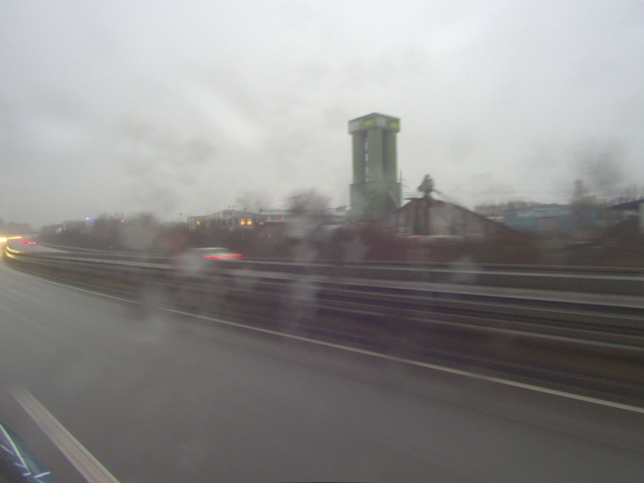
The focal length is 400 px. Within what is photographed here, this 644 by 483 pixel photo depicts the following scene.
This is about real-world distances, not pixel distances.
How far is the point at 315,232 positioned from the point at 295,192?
15.2 feet

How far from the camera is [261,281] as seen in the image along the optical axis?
9.59 metres

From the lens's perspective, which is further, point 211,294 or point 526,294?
point 211,294

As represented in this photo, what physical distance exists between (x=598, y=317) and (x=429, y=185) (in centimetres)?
7203

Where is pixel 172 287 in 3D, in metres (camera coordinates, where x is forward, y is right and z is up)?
(13.17, -4.86, -1.47)

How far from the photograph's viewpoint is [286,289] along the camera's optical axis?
27.2 feet

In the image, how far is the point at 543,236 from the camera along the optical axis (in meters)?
22.0

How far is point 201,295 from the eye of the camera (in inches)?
420

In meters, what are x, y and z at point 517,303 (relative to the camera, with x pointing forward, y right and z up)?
(5.73, 2.81, -0.86)

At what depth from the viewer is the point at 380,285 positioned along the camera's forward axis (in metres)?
7.49

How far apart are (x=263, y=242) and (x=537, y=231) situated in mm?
27108

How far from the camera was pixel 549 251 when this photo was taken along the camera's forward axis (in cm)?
1829

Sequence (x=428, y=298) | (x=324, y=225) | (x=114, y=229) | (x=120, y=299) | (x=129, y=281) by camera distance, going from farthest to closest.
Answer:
(x=114, y=229)
(x=324, y=225)
(x=129, y=281)
(x=120, y=299)
(x=428, y=298)

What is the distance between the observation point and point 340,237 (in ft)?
101

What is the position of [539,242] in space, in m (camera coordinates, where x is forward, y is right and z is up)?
(20.44, 11.14, -0.03)

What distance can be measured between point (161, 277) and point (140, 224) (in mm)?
55924

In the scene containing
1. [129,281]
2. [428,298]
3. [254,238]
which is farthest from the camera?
[254,238]

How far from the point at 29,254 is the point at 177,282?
23.7 meters

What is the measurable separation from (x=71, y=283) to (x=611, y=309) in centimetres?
1897

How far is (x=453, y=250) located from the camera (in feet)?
70.0

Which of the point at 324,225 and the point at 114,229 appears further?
the point at 114,229

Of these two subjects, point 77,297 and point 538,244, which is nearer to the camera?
point 77,297

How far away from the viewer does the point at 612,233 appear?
64.7 feet
